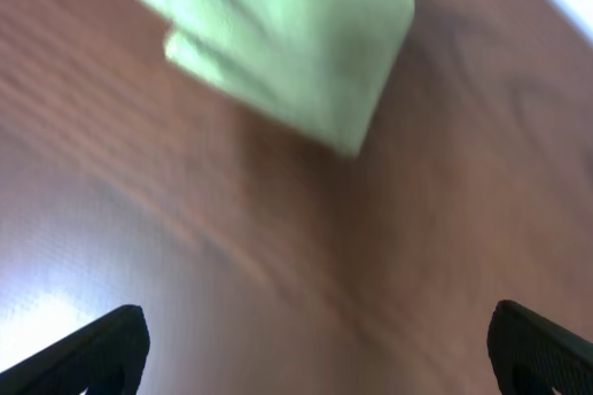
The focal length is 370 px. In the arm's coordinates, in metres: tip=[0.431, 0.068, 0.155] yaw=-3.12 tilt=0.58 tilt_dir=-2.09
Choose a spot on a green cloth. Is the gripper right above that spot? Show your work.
Green cloth: pixel (291, 44)
Going straight down, the gripper lands at: (230, 245)
Gap right in the image ≈ 0.041 m
Gap up in the image ≈ 0.144 m
Image right, in the arm's axes = (cos(yaw), sin(yaw)) = (cos(-3.12), sin(-3.12)) = (-1.000, -0.022)
Image up, in the arm's axes = (-sin(yaw), cos(yaw)) = (0.022, -1.000)
Move = gap right × image right + gap up × image up = 0.041 × (-1.000, -0.022) + 0.144 × (0.022, -1.000) = (-0.038, -0.145) m
Goal = tip + move = (0.431, 0.068) + (-0.038, -0.145) = (0.393, -0.077) m
Length of the move = √((-0.038)² + (-0.145)²) = 0.150 m
Lined up (within 0.02 m)? 0.150 ≥ 0.02, so no
